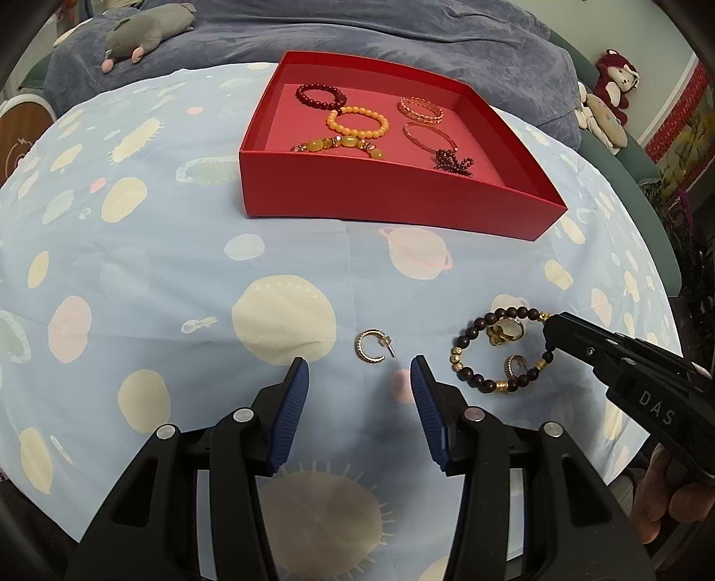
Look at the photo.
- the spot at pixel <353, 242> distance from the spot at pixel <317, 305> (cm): 5
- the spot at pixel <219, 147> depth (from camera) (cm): 19
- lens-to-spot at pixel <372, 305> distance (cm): 15
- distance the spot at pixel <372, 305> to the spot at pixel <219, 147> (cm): 18
